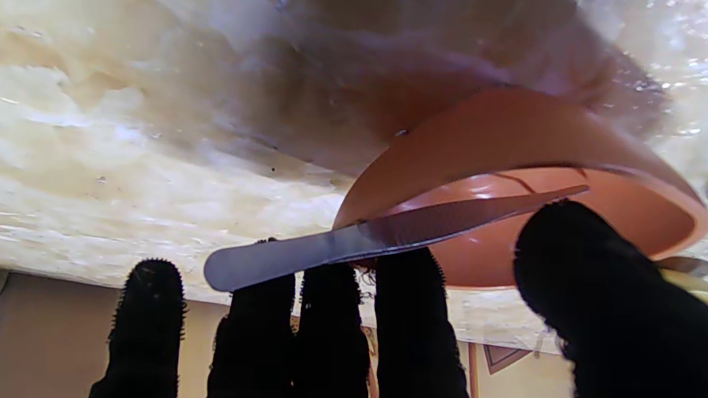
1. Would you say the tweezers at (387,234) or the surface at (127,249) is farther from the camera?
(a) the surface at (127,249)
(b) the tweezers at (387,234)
a
